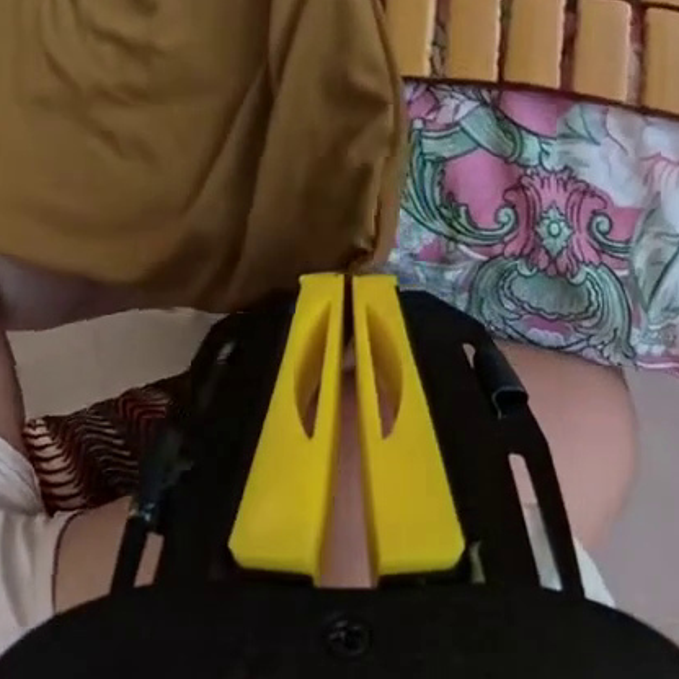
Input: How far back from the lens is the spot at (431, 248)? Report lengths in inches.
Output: 6 inches
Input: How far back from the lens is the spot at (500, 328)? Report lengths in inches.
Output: 7 inches
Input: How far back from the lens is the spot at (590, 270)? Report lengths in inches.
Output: 6 inches
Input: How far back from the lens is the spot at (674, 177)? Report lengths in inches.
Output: 5 inches
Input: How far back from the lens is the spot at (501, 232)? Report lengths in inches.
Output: 6 inches
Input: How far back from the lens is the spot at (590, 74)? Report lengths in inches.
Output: 5 inches
